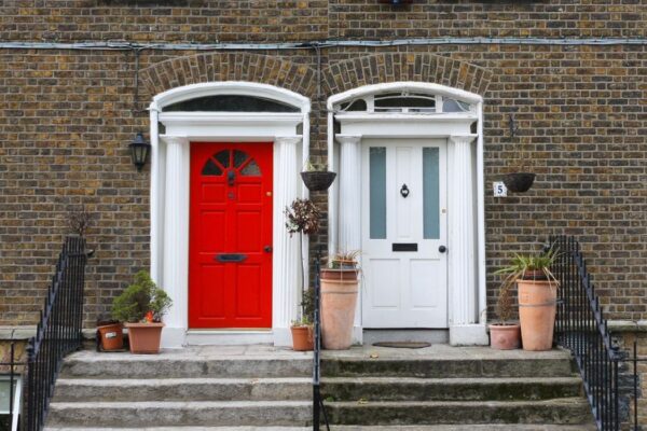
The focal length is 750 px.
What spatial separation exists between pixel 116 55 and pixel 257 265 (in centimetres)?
270

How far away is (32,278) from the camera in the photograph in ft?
25.8

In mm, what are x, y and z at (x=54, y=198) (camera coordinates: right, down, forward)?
(-2826, -176, 7918)

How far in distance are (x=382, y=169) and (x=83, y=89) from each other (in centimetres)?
330

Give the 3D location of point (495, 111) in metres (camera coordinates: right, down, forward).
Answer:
(1.83, -1.11, 8.02)

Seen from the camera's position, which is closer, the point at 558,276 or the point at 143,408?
the point at 143,408

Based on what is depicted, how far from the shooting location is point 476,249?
8023mm

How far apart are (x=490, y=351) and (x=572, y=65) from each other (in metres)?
3.19

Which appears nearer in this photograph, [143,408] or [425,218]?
[143,408]

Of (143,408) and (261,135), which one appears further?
(261,135)

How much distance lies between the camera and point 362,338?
7984 mm

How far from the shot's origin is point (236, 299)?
26.7 feet

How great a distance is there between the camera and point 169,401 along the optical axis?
6.72 metres

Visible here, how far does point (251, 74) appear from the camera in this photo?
8023 mm

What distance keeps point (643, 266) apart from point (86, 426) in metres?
5.70

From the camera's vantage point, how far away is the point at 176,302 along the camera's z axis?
311 inches

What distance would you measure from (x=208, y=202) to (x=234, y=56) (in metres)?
1.58

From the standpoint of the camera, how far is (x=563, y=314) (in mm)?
7492

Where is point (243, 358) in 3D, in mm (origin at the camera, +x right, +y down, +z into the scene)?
(-759, 1350, 7125)

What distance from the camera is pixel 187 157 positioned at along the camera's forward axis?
815 centimetres

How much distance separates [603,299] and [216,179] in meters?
4.28
